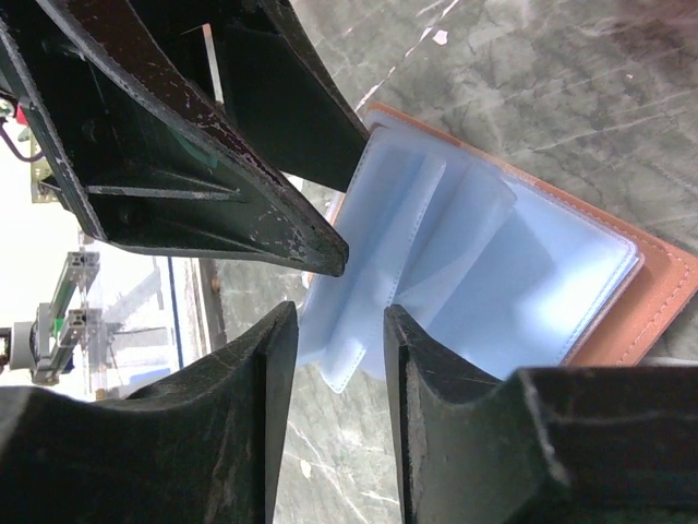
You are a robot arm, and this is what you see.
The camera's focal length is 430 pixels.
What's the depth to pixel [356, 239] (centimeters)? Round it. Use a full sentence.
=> Looking through the camera, pixel [356, 239] is about 16 cm away.
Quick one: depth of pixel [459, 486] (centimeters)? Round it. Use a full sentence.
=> The estimated depth of pixel [459, 486] from the camera is 6 cm.
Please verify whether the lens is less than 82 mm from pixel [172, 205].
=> nope
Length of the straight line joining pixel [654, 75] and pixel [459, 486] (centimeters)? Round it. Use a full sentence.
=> Pixel [459, 486] lies at a distance from pixel [654, 75] of about 14 cm.
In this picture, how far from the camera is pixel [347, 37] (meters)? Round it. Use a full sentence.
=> From the lens, pixel [347, 37] is about 0.25 m away.
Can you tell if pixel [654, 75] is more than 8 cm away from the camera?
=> yep
